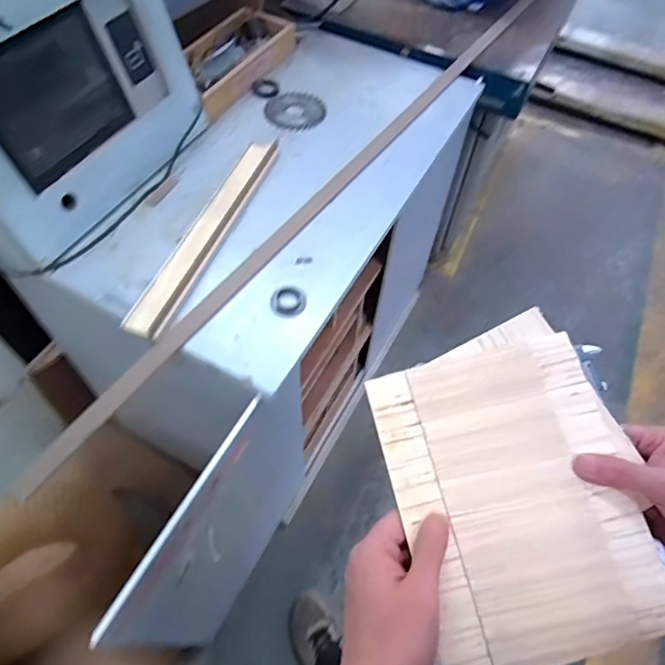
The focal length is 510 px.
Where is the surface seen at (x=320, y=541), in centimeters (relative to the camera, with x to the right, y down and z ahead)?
(-3.4, 58.8, 142.2)

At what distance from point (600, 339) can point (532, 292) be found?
0.30 metres

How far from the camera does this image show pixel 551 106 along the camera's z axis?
247.3cm

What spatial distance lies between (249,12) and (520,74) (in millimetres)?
656

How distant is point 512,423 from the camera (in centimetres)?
40.5

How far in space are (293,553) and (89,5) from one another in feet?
4.21

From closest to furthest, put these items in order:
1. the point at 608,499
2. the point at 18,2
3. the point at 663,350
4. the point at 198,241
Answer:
the point at 608,499 → the point at 18,2 → the point at 198,241 → the point at 663,350

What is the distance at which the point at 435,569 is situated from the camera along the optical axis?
1.169ft

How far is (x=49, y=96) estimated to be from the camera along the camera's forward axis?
0.73 metres

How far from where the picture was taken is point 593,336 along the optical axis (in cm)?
182.4

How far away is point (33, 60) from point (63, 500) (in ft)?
3.06

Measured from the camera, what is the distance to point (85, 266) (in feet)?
2.70

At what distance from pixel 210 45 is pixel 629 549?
3.859ft

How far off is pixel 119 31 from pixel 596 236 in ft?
6.34

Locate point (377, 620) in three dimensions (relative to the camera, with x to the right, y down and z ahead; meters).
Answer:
(0.030, 0.190, 0.334)

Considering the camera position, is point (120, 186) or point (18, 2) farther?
point (120, 186)

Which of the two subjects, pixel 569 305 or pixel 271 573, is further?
pixel 569 305

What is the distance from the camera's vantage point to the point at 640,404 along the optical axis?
5.595 feet

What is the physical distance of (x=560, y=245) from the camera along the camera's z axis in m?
2.08

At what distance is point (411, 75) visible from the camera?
3.883 ft

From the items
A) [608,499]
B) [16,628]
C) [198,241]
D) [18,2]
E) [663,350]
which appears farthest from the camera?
[663,350]

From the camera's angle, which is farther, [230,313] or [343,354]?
[343,354]

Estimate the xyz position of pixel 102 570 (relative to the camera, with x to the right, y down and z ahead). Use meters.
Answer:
(-0.564, 0.583, 1.240)
